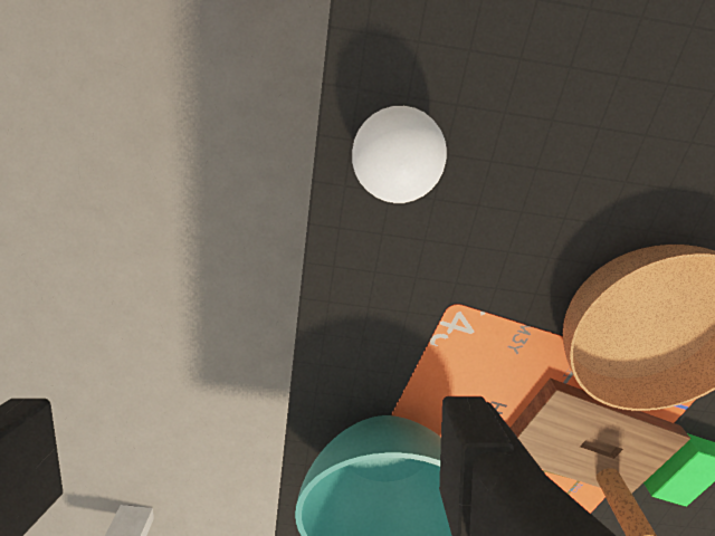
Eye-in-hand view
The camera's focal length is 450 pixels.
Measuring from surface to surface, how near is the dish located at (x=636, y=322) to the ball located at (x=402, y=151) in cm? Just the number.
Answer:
13.8
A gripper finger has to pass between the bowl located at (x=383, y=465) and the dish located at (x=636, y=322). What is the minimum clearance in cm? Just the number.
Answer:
10.4
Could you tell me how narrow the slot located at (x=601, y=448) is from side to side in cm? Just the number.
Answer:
1.3
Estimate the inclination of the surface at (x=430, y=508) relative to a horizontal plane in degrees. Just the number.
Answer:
61
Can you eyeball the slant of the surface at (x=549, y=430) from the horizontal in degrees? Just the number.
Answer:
0
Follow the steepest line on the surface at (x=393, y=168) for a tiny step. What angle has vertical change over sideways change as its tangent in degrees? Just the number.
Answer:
10
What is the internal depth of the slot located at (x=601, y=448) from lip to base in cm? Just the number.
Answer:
0.6
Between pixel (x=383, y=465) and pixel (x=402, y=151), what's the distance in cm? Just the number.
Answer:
29.8
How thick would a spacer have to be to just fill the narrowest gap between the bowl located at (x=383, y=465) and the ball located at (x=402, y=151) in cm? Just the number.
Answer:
17.3
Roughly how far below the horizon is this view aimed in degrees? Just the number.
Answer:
63
